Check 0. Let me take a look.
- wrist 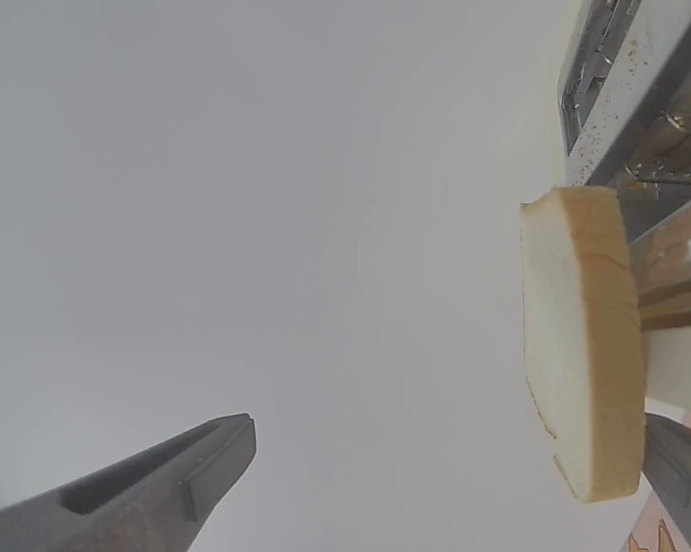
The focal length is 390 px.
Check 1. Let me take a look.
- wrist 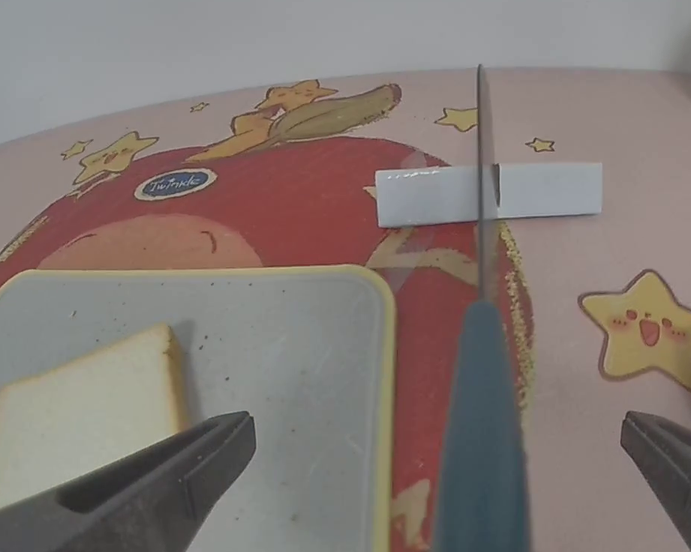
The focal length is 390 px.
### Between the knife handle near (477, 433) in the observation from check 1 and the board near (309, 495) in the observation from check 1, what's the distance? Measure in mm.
~72mm.

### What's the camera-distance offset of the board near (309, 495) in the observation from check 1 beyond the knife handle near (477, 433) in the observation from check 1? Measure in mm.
~47mm.

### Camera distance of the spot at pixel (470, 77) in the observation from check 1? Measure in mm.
~320mm.

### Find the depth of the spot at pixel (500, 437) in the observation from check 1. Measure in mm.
~70mm.

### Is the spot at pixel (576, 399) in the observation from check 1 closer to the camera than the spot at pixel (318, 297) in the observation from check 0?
Yes.

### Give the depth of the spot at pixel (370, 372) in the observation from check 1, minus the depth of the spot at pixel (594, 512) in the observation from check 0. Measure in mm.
-179mm.

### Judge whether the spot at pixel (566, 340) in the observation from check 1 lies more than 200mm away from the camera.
No.

